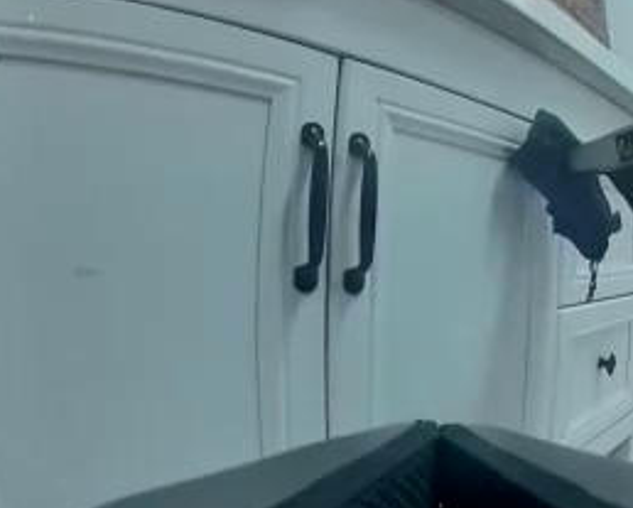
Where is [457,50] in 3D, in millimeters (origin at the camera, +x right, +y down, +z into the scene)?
(134, -212, 328)

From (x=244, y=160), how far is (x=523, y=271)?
316 mm

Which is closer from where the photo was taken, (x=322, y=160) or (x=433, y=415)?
(x=322, y=160)

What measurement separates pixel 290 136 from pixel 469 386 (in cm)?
29.6

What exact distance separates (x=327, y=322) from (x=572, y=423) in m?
0.42

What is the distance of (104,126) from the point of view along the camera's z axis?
0.777 feet

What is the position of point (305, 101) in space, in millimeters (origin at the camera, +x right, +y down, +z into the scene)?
(-12, -118, 282)

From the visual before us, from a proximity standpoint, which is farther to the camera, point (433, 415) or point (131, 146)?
point (433, 415)

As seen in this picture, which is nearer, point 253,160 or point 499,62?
point 253,160

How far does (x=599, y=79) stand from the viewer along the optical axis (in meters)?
0.40

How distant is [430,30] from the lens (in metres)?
0.32

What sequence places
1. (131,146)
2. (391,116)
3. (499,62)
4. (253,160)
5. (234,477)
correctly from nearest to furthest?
(234,477)
(131,146)
(253,160)
(391,116)
(499,62)

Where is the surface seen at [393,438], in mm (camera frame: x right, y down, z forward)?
(19, 52, 96)

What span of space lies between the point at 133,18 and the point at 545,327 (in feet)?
1.66

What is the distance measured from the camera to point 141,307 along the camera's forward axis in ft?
0.82

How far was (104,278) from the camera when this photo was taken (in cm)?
24.2

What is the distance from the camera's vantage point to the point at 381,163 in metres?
0.31

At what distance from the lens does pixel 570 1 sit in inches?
45.22

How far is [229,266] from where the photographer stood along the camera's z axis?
0.27 m

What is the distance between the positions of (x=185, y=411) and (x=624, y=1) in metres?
2.26

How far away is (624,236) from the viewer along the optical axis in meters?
0.47

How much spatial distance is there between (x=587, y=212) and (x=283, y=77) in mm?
315

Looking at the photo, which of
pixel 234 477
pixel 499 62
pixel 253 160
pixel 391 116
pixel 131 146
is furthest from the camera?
pixel 499 62
